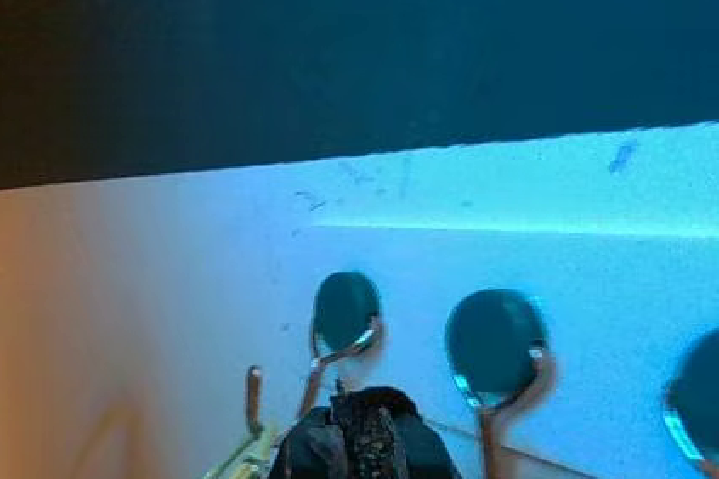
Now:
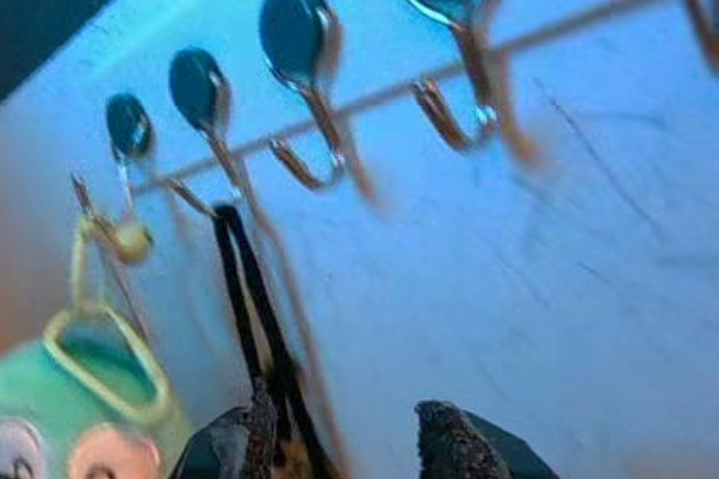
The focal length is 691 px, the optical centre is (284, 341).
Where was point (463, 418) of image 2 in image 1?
on the gripper
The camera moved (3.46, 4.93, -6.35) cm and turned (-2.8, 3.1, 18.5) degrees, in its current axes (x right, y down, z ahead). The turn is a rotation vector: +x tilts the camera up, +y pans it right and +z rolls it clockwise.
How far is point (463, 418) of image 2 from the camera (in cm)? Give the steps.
Same point in image 1: it moves with the camera, so can't triangulate
Depth ≈ 10.0 cm
